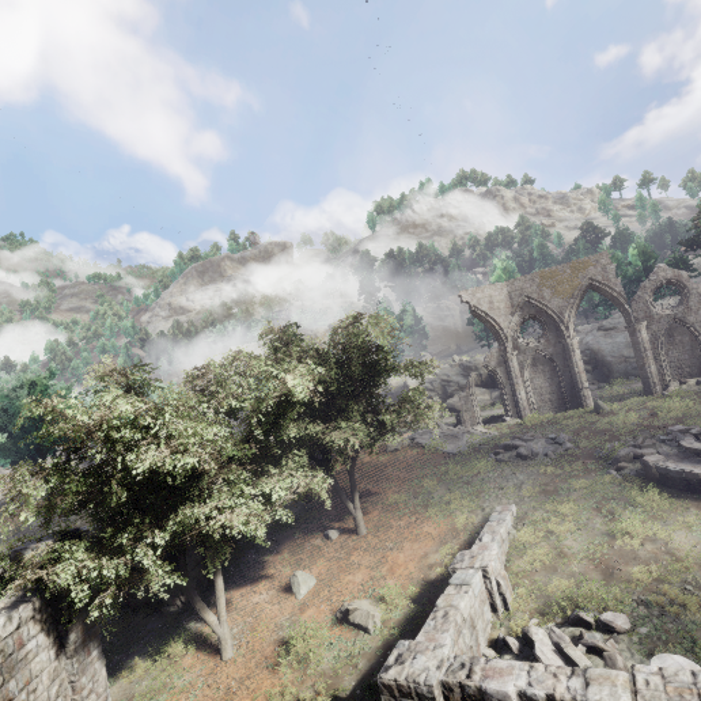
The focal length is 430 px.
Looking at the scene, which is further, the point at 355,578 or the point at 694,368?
the point at 694,368

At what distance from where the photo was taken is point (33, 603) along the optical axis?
450 inches

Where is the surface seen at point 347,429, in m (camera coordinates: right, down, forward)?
(-0.11, 3.20, 17.01)

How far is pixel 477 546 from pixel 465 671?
6.17m

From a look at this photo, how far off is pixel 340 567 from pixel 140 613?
28.2ft

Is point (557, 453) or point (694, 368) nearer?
point (557, 453)

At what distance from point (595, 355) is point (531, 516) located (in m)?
30.0

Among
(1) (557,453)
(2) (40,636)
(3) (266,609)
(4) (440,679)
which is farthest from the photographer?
(1) (557,453)

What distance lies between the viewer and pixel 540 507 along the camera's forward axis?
57.6 feet

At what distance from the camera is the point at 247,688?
1239 cm

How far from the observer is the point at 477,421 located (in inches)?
1198

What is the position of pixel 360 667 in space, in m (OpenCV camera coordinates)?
(0.31, 9.11, 12.01)

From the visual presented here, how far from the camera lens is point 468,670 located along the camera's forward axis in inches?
329

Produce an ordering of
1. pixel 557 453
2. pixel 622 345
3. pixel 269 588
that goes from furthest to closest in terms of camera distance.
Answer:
pixel 622 345
pixel 557 453
pixel 269 588

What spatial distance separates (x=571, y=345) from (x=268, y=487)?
75.5 feet

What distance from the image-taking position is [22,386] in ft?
116

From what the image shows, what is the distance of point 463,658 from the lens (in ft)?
28.7

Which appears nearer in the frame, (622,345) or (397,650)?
(397,650)

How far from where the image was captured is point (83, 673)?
1224 centimetres

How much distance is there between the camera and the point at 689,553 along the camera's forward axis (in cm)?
1256

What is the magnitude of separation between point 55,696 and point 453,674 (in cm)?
1085

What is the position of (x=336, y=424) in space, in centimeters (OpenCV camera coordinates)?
(-54, 297, 1697)

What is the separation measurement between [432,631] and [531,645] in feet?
9.17
